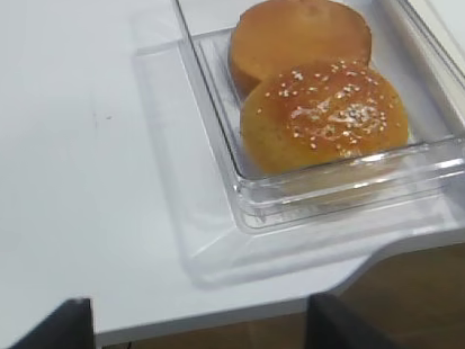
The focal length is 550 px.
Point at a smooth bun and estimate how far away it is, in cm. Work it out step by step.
Position in the image: (287, 32)
Edges: (230, 53), (363, 20)
Apparent size = √((363 − 230)² + (53 − 20)²) = 137 px
Physical size ≈ 9.1 cm
Depth = focal length × physical size / apparent size = 550 × 9.1 / 137 = 36.5 cm
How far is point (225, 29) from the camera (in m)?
0.405
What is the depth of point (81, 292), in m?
0.294
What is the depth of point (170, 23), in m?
0.416
